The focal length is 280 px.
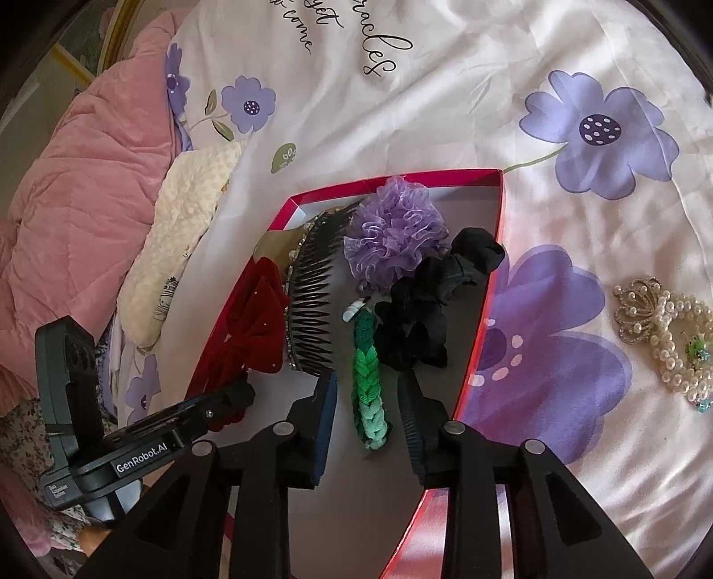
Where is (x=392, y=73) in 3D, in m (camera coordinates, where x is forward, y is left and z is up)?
(0.244, -0.035, 0.282)

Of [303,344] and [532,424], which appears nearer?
[532,424]

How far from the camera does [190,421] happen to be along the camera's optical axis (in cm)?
12.0

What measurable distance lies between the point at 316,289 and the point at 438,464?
127mm

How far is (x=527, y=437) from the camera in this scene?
100 millimetres

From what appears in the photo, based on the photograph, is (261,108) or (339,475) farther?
(261,108)

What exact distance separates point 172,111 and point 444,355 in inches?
30.03

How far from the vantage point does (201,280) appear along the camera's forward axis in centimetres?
34.1

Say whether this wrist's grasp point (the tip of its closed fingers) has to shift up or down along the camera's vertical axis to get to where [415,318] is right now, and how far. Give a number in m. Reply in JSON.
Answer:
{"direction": "up", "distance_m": 0.030}

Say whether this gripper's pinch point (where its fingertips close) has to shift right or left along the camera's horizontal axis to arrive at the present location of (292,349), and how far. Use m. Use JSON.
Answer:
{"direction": "left", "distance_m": 0.047}

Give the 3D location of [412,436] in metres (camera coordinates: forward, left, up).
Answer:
(0.086, -0.017, -0.046)

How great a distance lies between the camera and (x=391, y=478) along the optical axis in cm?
12.1

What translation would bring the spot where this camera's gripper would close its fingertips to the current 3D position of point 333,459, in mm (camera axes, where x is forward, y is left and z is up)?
(11, 18, -54)

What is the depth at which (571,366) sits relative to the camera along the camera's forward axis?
4.05 inches

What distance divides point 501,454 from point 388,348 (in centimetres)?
8.3

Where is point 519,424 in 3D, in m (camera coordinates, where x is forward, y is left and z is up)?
(0.106, -0.074, -0.057)

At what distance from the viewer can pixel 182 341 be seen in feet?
1.011

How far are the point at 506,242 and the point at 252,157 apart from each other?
442mm

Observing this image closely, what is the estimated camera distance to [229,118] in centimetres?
43.3

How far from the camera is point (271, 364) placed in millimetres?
150

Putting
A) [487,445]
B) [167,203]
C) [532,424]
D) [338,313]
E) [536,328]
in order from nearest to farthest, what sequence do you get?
[487,445], [532,424], [536,328], [338,313], [167,203]

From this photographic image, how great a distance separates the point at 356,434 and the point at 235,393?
85 millimetres

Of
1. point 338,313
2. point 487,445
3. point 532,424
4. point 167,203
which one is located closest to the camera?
point 487,445

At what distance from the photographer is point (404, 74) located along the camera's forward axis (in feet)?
0.781

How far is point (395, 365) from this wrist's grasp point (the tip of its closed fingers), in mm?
20

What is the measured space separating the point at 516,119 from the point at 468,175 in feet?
0.316
